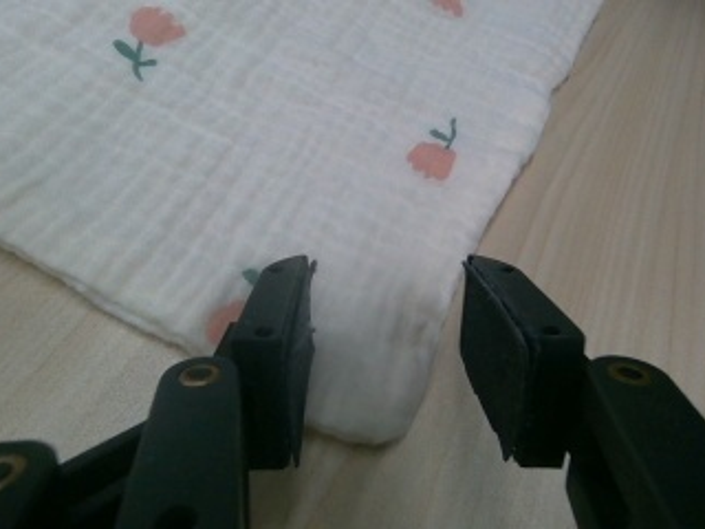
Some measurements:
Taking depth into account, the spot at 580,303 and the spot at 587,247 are 20 millimetres apart.
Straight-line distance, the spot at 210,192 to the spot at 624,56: 183 millimetres.
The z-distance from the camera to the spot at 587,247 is 148 millimetres.
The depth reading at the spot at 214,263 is 117 millimetres.
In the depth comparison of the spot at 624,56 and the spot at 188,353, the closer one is the spot at 188,353.
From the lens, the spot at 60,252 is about 109 millimetres away.
